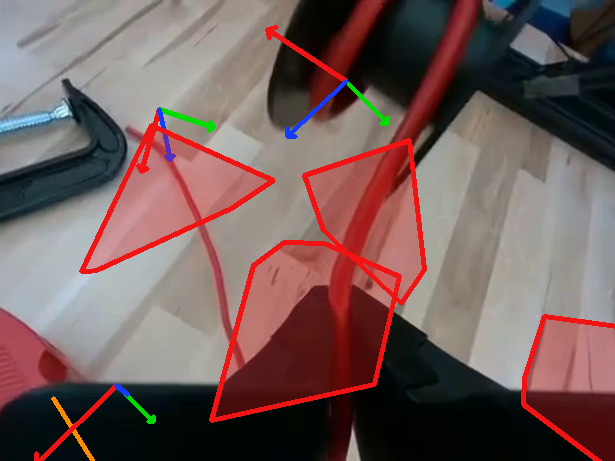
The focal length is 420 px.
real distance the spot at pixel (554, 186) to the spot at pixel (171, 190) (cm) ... 37.9
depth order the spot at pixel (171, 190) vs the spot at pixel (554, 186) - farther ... spot at pixel (554, 186)
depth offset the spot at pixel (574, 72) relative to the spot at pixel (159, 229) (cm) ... 13.4
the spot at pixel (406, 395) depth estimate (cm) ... 5.6
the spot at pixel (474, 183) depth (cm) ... 40.6
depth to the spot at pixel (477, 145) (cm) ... 43.2
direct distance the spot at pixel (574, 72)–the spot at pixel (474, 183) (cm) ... 15.7
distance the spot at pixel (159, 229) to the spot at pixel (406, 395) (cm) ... 26.6
